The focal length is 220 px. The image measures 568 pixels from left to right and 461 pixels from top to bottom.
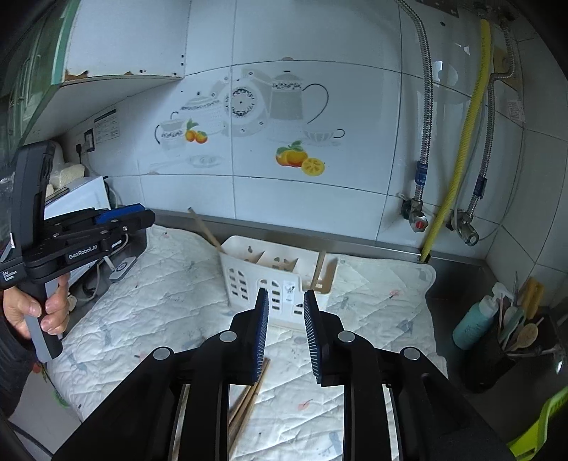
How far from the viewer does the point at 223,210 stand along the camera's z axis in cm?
52.2

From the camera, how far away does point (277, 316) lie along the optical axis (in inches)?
15.06

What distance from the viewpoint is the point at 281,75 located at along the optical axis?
327mm

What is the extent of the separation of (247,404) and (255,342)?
27.9 centimetres

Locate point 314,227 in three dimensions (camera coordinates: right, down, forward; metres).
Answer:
(0.070, -0.031, 0.480)

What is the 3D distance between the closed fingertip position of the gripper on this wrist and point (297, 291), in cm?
21.1

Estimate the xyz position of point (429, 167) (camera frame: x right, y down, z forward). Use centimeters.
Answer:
(28.6, -14.5, 34.1)

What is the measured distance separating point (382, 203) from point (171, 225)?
539 millimetres

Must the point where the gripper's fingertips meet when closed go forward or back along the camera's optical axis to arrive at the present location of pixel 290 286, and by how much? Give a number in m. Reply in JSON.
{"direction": "forward", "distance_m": 0.203}

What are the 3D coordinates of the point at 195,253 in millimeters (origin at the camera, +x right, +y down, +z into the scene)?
(-237, 33, 556)

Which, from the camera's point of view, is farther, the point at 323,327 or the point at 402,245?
the point at 402,245

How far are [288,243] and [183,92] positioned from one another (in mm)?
438

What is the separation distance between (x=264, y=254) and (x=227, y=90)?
34.7 cm

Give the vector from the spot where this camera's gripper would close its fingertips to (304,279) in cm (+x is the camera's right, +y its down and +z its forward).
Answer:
(3.3, 2.6, 22.1)

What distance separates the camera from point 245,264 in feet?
1.114

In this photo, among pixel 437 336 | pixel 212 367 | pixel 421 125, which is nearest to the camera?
pixel 212 367

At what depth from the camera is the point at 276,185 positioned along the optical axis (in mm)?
452

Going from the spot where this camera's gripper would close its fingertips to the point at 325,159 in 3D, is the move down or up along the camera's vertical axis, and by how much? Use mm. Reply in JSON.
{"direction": "up", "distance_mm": 195}

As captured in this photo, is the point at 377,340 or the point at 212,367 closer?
the point at 212,367

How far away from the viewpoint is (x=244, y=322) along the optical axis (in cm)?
9.2

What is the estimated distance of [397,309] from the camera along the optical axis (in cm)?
42.1

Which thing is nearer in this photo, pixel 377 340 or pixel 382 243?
pixel 377 340

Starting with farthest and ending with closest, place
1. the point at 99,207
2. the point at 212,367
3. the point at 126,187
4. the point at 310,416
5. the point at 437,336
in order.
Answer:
the point at 126,187, the point at 99,207, the point at 437,336, the point at 310,416, the point at 212,367

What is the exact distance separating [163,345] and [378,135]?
56.0 cm

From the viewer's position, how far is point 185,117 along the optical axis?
41.2 centimetres

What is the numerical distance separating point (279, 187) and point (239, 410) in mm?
423

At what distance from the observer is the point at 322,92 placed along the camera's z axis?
329 mm
